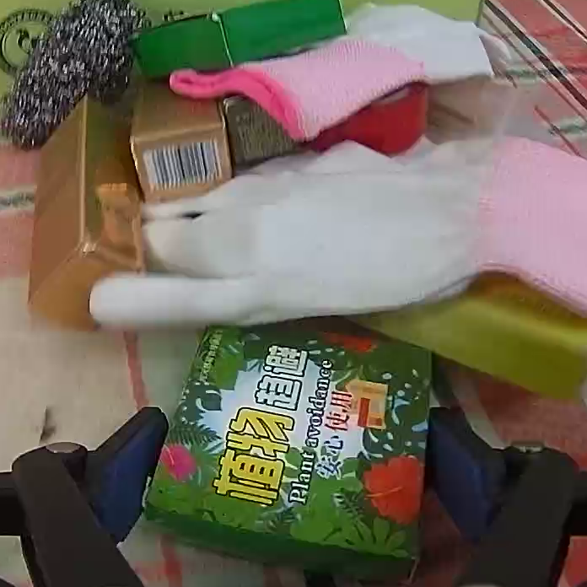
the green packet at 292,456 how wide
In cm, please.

5.7

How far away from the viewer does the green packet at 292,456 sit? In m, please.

0.133

